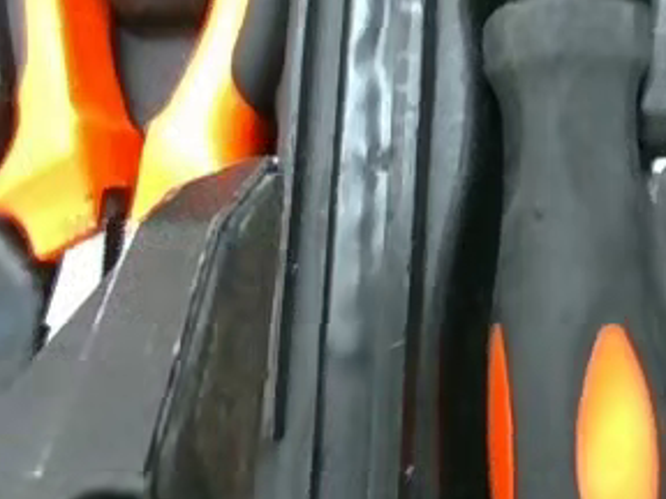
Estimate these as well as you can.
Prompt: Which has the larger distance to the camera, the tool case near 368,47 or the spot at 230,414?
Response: The tool case near 368,47

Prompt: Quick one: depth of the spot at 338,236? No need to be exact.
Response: About 12 cm

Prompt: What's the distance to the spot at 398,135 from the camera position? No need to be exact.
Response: About 12 cm

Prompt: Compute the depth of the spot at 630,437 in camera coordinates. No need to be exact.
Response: About 11 cm

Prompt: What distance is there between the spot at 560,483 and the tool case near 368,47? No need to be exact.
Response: About 6 cm

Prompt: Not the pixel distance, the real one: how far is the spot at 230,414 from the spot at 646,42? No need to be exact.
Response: About 8 cm

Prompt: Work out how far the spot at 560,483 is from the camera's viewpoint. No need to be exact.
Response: About 11 cm

